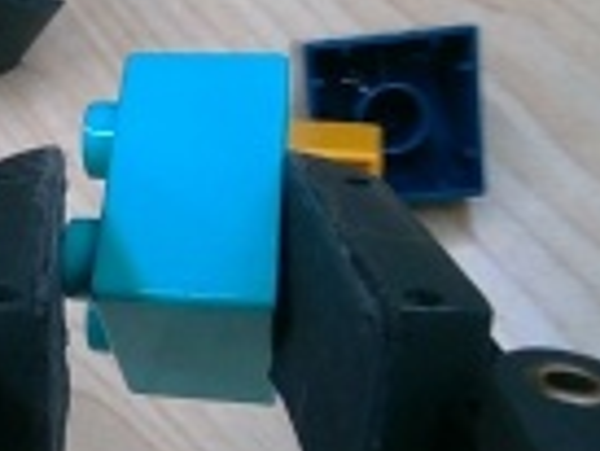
> Taking depth into account, what's the distance between the cyan brick near 186,212 and the dark blue brick near 396,107 in mm?
90
> Range to the spot at pixel 45,63 in mm?
221
> How much distance lies between the spot at pixel 45,63 and the spot at pixel 352,339, point to point in mm?
159
> Quick one: depth of the dark blue brick near 396,107 in mm?
187
> What is the distance between the spot at pixel 326,67 and the spot at pixel 238,76, measured point to point in mm?
65
> Depth to the cyan brick near 186,212, please. In mm, please.
105
> Please report the distance between the lens and the spot at pixel 238,76. In mm, please.
121
